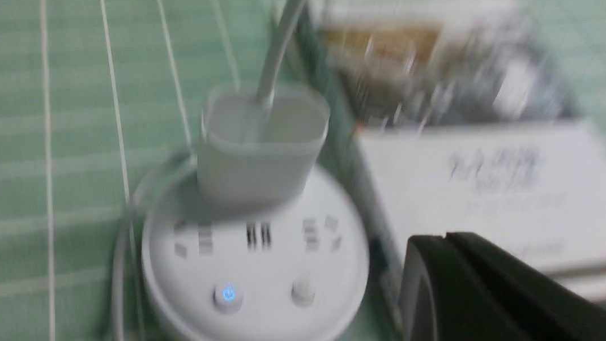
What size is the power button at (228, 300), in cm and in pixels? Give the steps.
Physical size ~ 1.7 cm
Edge pixels: (228, 282), (228, 312)
Apparent size = 312 - 282 = 30 px
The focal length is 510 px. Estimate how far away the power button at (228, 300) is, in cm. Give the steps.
Distance = focal length * physical size / apparent size = 510 * 1.7 / 30 = 28.9 cm
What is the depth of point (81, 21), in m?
0.470
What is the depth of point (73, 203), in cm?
35.3
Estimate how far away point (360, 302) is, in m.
0.297
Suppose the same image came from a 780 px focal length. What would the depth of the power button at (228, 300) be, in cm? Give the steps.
Distance = focal length * physical size / apparent size = 780 * 1.7 / 30 = 44.2 cm
